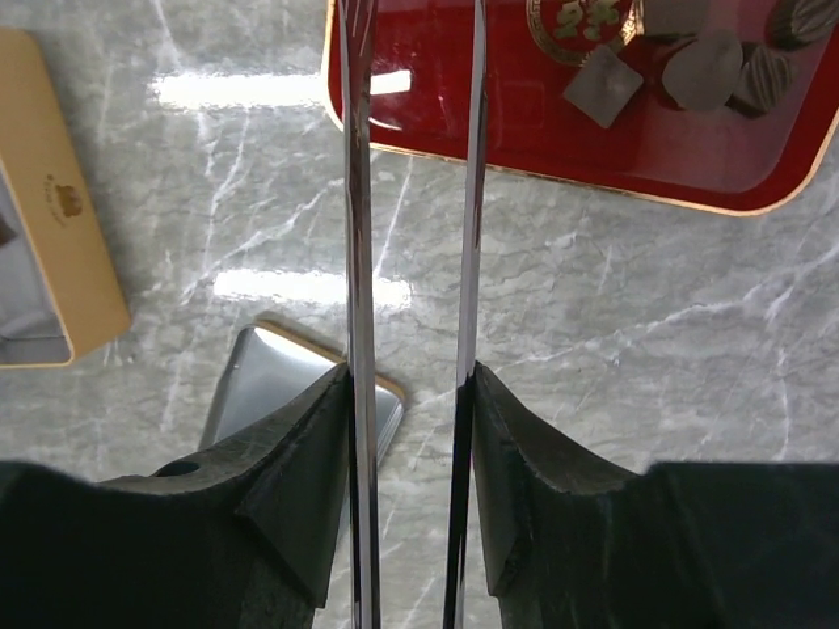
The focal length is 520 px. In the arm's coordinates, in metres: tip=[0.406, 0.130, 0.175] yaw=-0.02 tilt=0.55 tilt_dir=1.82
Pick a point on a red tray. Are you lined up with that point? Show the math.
Red tray: pixel (726, 163)
Spot straight below the gripper: (468, 250)
Gap right in the image ≈ 0.131 m
Gap up in the image ≈ 0.051 m
Image right, in the arm's axes = (cos(yaw), sin(yaw)) = (cos(-0.02), sin(-0.02)) = (1.000, -0.020)
Image up, in the arm's axes = (-sin(yaw), cos(yaw)) = (0.020, 1.000)
Move = gap right × image right + gap up × image up = 0.131 × (1.000, -0.020) + 0.051 × (0.020, 1.000) = (0.132, 0.048) m
Goal = tip + move = (0.406, 0.130) + (0.132, 0.048) = (0.538, 0.178) m
Length of the move = √(0.132² + 0.048²) = 0.140 m
Lined up (within 0.02 m)? 0.140 ≥ 0.02, so no
